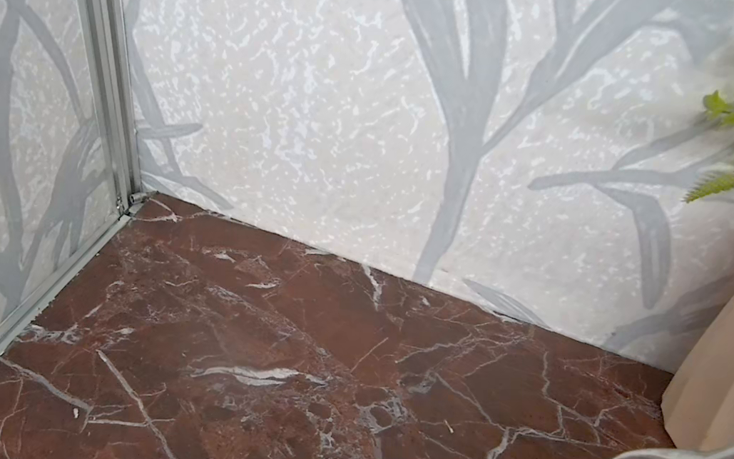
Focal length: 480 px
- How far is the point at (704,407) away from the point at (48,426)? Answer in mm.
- approx 533 mm
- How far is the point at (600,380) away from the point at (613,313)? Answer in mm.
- approx 74 mm
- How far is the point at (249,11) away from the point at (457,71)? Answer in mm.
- approx 199 mm
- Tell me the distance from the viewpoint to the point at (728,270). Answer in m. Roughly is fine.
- Estimated at 0.53 m.
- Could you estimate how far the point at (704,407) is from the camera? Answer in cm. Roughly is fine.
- Depth: 45 cm.
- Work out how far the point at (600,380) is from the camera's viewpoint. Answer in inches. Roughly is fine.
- Looks like 21 in.
